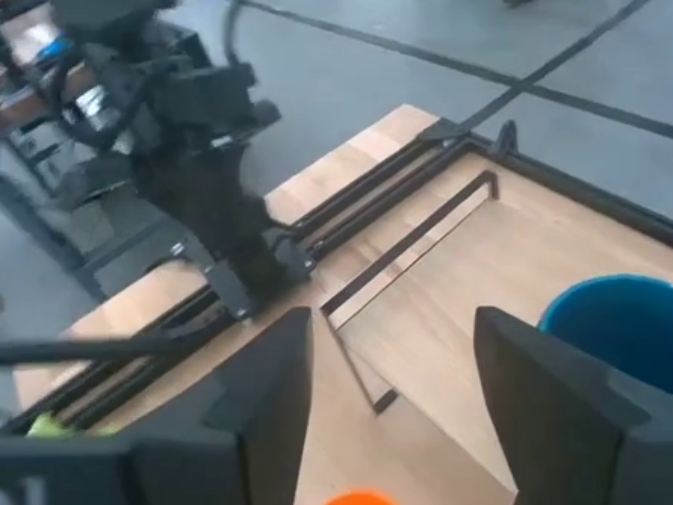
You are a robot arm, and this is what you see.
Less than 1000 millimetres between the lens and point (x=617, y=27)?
no
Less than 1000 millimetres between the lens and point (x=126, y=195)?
no
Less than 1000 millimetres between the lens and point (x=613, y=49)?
no
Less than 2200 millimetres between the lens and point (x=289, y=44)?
no
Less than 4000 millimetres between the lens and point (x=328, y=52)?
yes
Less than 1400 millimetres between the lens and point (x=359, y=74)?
no
